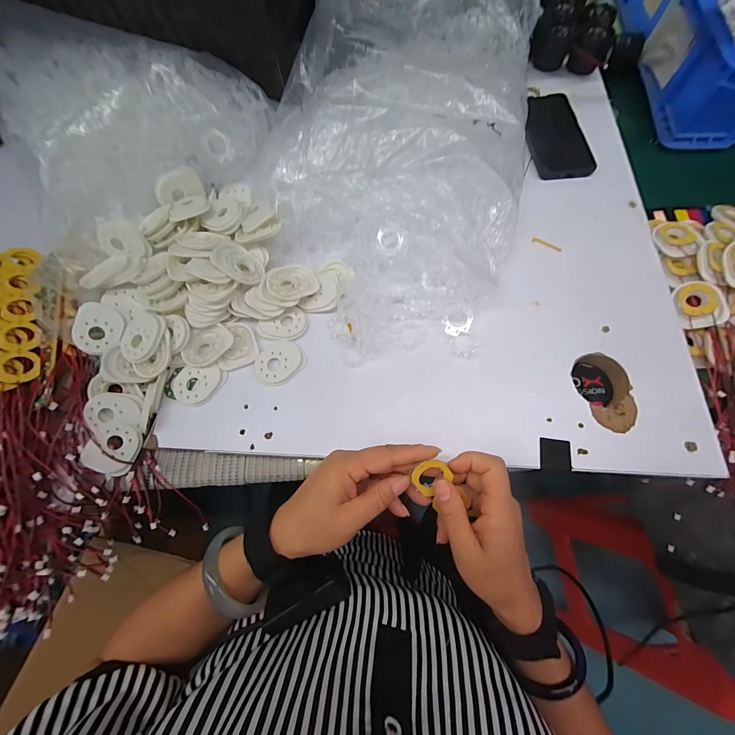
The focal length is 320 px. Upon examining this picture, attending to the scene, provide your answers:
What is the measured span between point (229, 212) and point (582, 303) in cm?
44.9

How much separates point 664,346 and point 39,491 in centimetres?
70.3

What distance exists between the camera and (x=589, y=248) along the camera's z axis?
1.368 feet

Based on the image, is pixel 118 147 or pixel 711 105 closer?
pixel 118 147

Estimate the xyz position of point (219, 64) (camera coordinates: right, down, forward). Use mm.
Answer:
(-192, -395, 417)

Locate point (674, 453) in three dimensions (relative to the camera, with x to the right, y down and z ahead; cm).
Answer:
(31.9, 9.0, 32.7)

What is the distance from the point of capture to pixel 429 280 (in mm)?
379

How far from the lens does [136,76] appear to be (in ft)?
1.231

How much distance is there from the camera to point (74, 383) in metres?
0.361

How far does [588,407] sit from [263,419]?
35.6 cm

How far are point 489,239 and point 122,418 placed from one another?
0.472 m

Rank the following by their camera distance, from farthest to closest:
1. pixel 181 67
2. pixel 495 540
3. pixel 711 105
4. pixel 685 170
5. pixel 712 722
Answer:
pixel 712 722 > pixel 685 170 > pixel 711 105 > pixel 181 67 > pixel 495 540

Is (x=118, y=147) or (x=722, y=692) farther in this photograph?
(x=722, y=692)

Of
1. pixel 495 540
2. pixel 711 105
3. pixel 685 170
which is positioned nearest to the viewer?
pixel 495 540

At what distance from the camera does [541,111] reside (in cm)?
49.0

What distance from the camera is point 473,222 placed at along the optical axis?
0.370 metres

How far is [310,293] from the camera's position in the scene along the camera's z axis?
1.250ft

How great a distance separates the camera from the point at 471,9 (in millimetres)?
476

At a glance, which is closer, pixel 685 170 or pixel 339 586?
pixel 339 586

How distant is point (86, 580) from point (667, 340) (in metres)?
1.018

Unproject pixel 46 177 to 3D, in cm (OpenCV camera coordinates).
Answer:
(-37.0, -21.9, 36.9)

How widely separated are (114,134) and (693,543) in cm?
94.3

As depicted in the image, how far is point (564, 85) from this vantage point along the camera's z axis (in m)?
0.532
